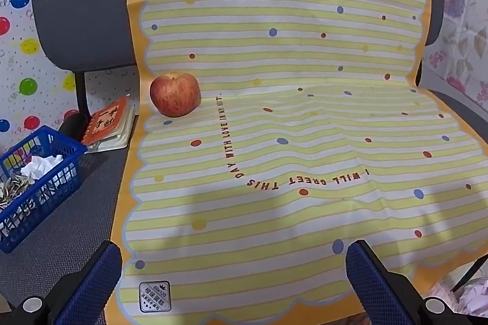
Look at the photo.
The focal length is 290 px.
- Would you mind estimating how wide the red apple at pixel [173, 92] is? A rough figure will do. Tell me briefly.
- Probably around 80 mm.
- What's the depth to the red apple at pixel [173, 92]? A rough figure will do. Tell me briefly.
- About 418 mm from the camera.
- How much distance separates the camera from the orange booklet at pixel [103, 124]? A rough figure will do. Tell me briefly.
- Around 414 mm.
